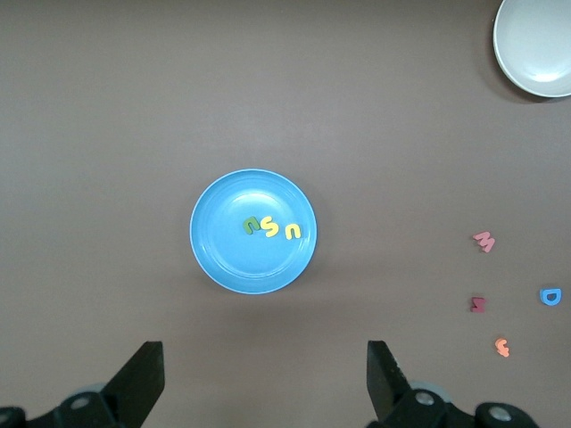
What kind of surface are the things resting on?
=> They are resting on a plain, smooth grey-brown surface.
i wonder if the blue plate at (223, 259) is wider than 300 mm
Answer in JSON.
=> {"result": false}
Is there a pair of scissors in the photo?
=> No, there are no scissors in the photo.
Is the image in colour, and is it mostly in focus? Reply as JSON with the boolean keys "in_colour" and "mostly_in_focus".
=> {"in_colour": true, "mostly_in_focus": true}
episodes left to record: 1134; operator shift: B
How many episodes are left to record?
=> There are 1134 episodes left to record.
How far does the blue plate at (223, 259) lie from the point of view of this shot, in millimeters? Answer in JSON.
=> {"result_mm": 559}
